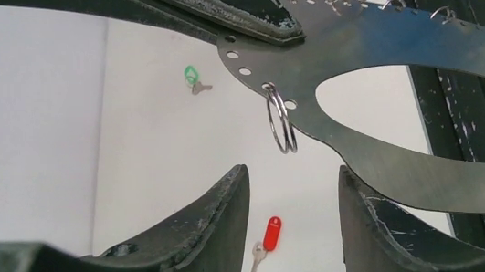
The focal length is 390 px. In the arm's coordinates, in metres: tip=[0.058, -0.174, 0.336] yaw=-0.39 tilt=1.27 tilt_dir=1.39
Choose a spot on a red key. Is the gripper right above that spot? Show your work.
Red key: at (274, 224)
Spot straight below the gripper: (473, 227)
Error right in the picture ≈ -0.260 m
Error up in the picture ≈ 0.017 m
Picture right, in the arm's axes = (cos(yaw), sin(yaw)) = (cos(-0.39), sin(-0.39)) = (0.925, -0.380)
Picture up, in the arm's axes = (-sin(yaw), cos(yaw)) = (0.380, 0.925)
Move = error right × picture right + error up × picture up = -0.260 × (0.925, -0.380) + 0.017 × (0.380, 0.925) = (-0.234, 0.115) m
Goal = tip + move = (0.058, -0.174) + (-0.234, 0.115) = (-0.176, -0.059) m
Length of the move = √((-0.234)² + 0.115²) = 0.261 m
Lined up (within 0.02 m)? 0.261 ≥ 0.02, so no
